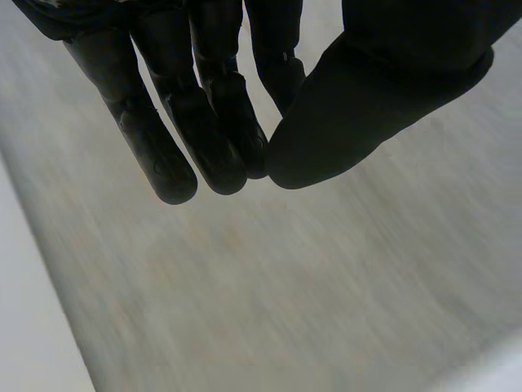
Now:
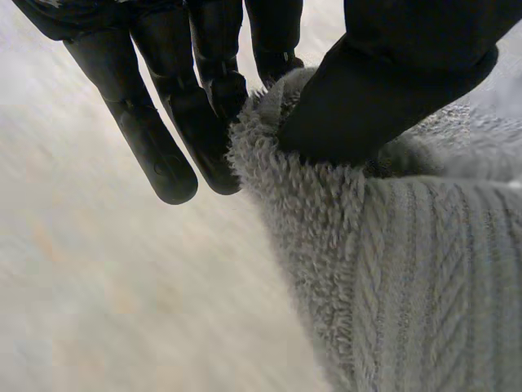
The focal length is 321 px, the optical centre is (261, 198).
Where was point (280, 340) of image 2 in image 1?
[335, 310]
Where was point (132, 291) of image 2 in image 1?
[218, 246]
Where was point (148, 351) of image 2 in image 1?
[226, 296]
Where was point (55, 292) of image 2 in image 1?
[159, 236]
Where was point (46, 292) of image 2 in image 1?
[152, 235]
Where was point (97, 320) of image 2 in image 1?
[189, 264]
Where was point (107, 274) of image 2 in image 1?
[199, 229]
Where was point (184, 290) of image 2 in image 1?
[260, 253]
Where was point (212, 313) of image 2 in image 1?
[281, 276]
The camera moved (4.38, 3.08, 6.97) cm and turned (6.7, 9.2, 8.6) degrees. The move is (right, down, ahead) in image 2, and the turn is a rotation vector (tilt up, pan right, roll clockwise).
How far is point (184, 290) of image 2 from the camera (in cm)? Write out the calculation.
Same point in image 1: (260, 253)
Lens distortion: small
With the camera's turn undone = (260, 253) rotated by (-6.7, -9.2, -8.6) degrees = (219, 297)
Parallax in x = 219 - 184 = 35 px
Pixels from centre = 219 - 261 = -42 px
Depth = (focal length * move right - pixels from centre * move ahead) / parallax = (321 * 4.38 - (-42) * 6.97) / 35 = (1405.98 - (-292.74)) / 35 = 1698.72 / 35 = 48.5 cm
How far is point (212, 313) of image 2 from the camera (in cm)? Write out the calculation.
Same point in image 1: (281, 276)
Lens distortion: small
With the camera's turn undone = (281, 276) rotated by (-6.7, -9.2, -8.6) degrees = (244, 317)
Parallax in x = 244 - 212 = 32 px
Pixels from centre = 244 - 261 = -17 px
Depth = (focal length * move right - pixels from centre * move ahead) / parallax = (321 * 4.38 - (-17) * 6.97) / 32 = (1405.98 - (-118.49)) / 32 = 1524.47 / 32 = 47.6 cm
